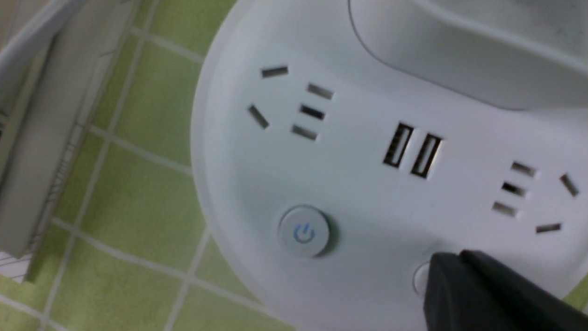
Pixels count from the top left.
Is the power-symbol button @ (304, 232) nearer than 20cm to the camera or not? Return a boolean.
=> True
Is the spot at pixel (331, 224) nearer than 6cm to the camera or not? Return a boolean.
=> False
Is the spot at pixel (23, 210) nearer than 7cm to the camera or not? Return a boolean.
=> False
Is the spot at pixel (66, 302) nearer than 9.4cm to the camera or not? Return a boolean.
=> False
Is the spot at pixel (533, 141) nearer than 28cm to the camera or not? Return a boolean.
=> True
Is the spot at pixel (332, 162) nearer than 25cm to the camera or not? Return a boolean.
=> True
